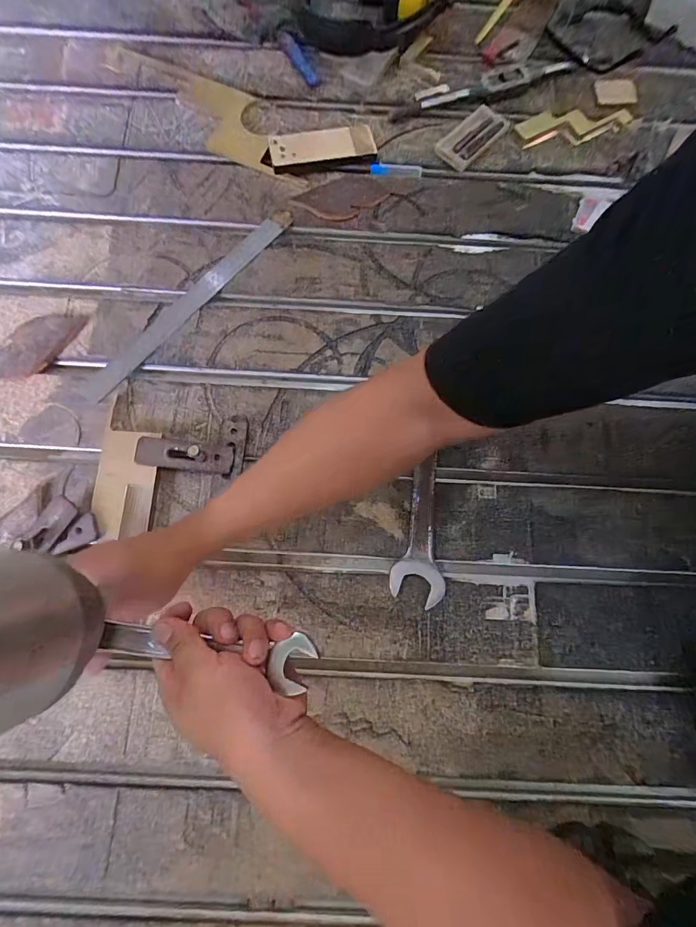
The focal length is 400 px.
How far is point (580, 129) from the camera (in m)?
0.54
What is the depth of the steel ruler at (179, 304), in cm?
47.9
